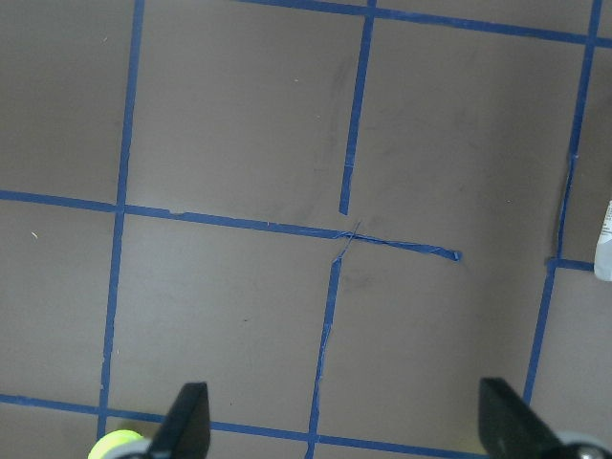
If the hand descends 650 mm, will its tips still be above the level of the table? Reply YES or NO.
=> NO.
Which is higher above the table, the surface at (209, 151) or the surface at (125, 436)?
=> The surface at (125, 436).
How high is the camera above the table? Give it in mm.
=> Approx. 489 mm.
